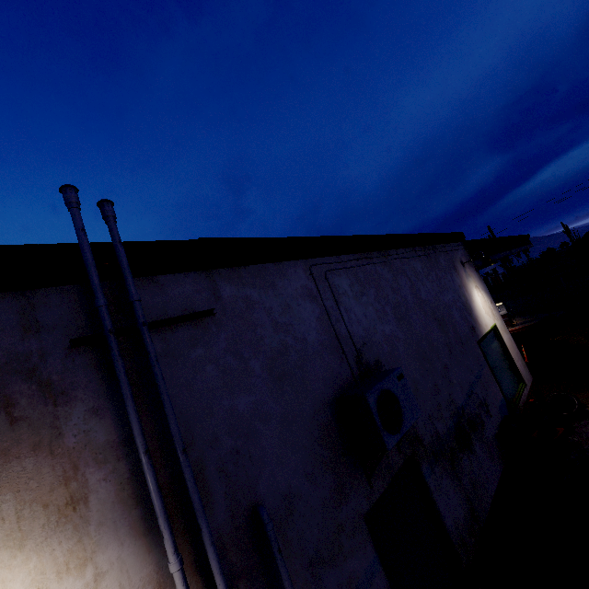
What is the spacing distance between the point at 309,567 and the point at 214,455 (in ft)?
3.82

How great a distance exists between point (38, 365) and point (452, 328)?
19.5ft

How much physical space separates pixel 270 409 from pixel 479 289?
7.25 meters

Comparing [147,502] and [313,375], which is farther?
[313,375]

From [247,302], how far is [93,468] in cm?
160

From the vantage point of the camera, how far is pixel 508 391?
6.39m

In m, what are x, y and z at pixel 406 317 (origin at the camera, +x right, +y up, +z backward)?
(1.76, -0.37, -4.62)

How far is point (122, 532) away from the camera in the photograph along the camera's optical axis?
1.66 meters

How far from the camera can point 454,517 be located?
11.7 feet

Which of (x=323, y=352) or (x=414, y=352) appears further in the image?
(x=414, y=352)

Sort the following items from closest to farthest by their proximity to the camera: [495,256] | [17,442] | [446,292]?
[17,442]
[446,292]
[495,256]

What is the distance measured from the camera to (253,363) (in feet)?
8.51

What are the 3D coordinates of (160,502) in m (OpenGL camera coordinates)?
(-0.78, -1.21, -1.71)

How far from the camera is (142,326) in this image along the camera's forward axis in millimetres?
1999

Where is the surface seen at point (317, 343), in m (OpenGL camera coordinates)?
(0.25, -0.53, -3.19)

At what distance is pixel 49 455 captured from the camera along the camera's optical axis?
5.21ft

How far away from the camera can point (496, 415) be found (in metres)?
5.42

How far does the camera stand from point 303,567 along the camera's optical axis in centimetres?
222

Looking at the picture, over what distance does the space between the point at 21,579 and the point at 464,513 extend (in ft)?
14.4

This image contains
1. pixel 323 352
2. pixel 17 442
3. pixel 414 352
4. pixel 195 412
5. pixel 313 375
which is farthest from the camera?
pixel 414 352

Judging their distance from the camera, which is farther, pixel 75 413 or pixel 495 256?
pixel 495 256

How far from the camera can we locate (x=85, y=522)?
1581 mm

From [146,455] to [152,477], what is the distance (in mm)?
128
